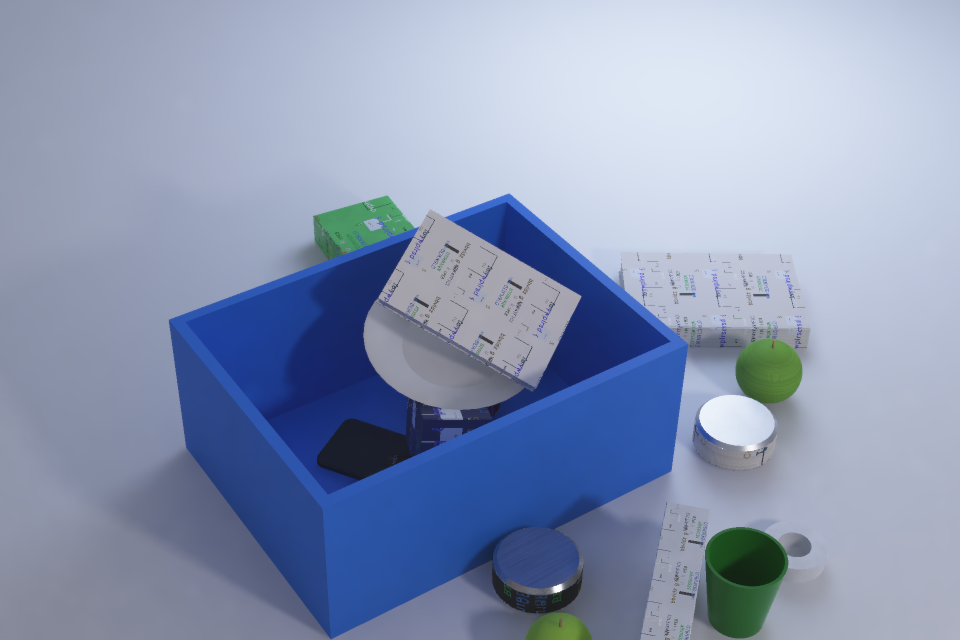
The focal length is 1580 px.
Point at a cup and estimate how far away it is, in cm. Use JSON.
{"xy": [744, 567], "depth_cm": 146.3}
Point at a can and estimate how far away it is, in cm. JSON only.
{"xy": [735, 432], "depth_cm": 160.9}
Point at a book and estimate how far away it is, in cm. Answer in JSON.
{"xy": [479, 300], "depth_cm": 154.2}
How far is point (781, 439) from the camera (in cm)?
165.3
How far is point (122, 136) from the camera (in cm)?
208.2
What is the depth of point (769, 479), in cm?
160.7
